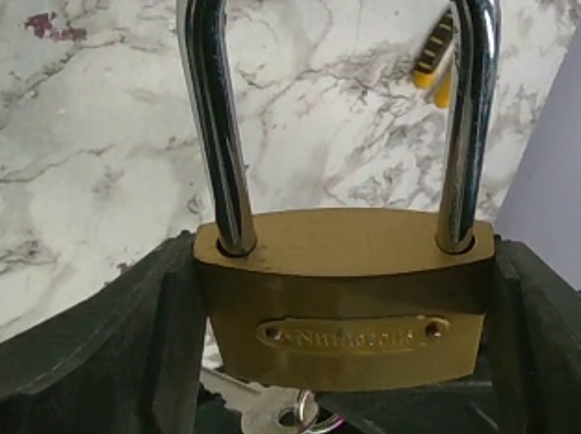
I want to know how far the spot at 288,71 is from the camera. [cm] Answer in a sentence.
That's 38.4 cm.
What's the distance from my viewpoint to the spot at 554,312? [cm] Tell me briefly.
Around 9.7 cm.
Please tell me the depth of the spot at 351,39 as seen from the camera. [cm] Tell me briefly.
Depth: 41.3 cm.
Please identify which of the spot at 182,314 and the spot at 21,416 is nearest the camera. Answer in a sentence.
The spot at 21,416 is closer.
